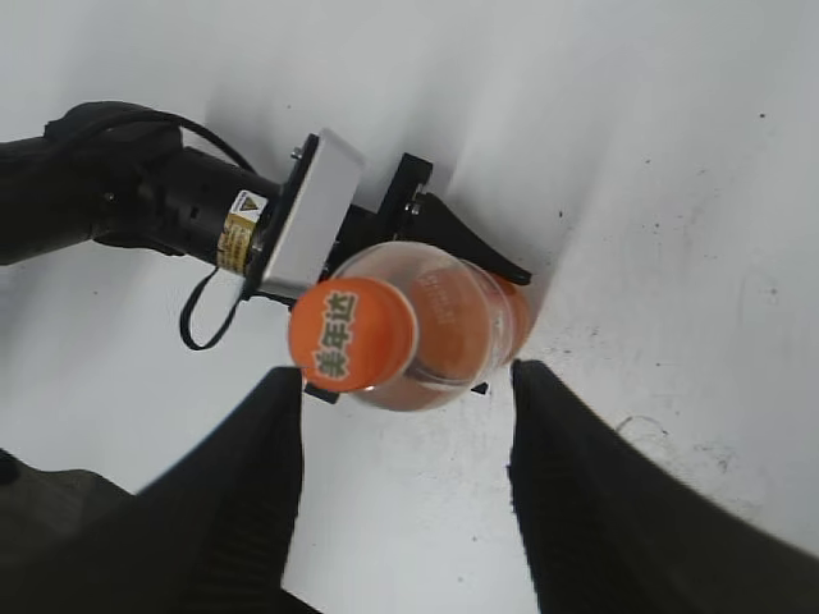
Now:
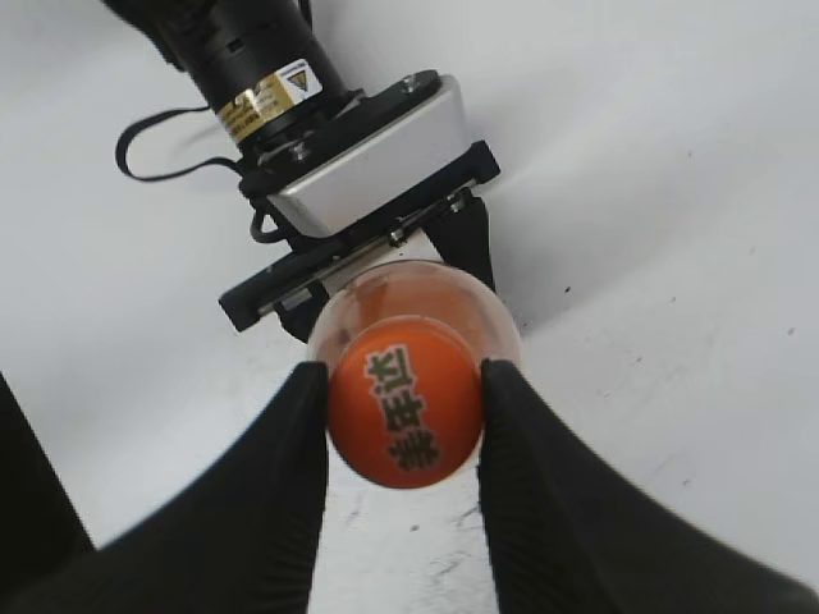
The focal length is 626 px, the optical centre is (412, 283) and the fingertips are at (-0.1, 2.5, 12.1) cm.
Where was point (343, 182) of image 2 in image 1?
[295, 244]
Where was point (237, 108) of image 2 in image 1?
[224, 251]
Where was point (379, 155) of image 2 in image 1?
[306, 211]
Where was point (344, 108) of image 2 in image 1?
[278, 200]
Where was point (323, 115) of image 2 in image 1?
[269, 215]
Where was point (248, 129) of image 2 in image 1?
[240, 260]
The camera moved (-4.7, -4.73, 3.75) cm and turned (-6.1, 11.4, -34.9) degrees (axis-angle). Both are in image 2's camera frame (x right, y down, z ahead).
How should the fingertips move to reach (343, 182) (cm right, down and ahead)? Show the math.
Match in image 1: (295, 244)
Lens distortion: small
With the camera's turn undone = (295, 244) rotated by (6.1, -11.4, 34.9) degrees = (232, 73)
Shift in x = 232 − 343 = -111 px
Pixels from centre = 232 − 412 = -180 px
Depth = (focal length × move right − pixels from centre × move ahead) / shift = (626 × (-4.7) − (-180) × 3.75) / (-111) = (-2942.2 − (-675)) / (-111) = -2267.2 / (-111) = 20.4 cm
Right of the camera = (x − centre x) × depth / focal length = (343 − 412) × 20.4 / 626 = -2.2 cm
Down from the camera = (y − centre y) × depth / focal length = (182 − 283) × 20.4 / 626 = -3.3 cm
Offset = (right, down, depth) − fingertips = (-2.2, -3.3, 20.4) − (-0.1, 2.5, 12.1) = (-2.1, -5.8, 8.3) cm
If I closed now, would that point be between the fingertips? no
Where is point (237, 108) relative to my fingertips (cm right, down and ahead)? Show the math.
Match in image 1: (224, 251)
Lens distortion: small
With the camera's turn undone = (224, 251) rotated by (6.1, -11.4, 34.9) degrees = (160, 30)
Shift in y = 30 − 108 = -78 px
Pixels from centre = 30 − 283 = -253 px
Depth = (focal length × move down − pixels from centre × move ahead) / shift = (626 × (-4.73) − (-253) × 3.75) / (-78) = (-2960.98 − (-948.75)) / (-78) = -2012.23 / (-78) = 25.8 cm
Right of the camera = (x − centre x) × depth / focal length = (237 − 412) × 25.8 / 626 = -7.2 cm
Down from the camera = (y − centre y) × depth / focal length = (108 − 283) × 25.8 / 626 = -7.2 cm
Offset = (right, down, depth) − fingertips = (-7.2, -7.2, 25.8) − (-0.1, 2.5, 12.1) = (-7.1, -9.7, 13.7) cm
If I closed now, would that point be between the fingertips? no
